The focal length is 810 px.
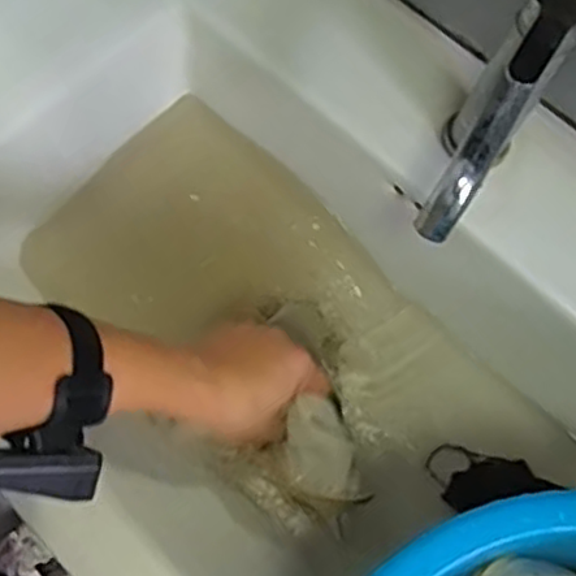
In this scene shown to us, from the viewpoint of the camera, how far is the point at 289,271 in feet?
2.42

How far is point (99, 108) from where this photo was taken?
694mm

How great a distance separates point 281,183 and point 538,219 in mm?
212

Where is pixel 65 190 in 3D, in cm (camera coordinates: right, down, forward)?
(-20.3, -8.9, 71.9)

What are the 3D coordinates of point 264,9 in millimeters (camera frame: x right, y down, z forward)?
(-22, -254, 719)

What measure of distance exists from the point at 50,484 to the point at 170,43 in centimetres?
41.1

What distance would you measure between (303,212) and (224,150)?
0.292 feet

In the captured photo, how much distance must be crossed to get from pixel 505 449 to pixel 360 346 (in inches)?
5.63

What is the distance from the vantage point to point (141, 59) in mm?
699

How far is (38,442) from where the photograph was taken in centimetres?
46.2

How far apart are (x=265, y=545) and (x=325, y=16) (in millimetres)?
453

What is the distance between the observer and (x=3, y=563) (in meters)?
1.24

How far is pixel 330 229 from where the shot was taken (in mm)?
724

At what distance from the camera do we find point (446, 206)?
0.53 m

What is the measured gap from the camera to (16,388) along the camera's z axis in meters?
0.42

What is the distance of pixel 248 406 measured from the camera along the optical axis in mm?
539

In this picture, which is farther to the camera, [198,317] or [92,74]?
[198,317]

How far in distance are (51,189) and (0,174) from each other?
59mm

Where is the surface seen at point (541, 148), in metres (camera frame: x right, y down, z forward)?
(0.197, -0.111, 0.652)
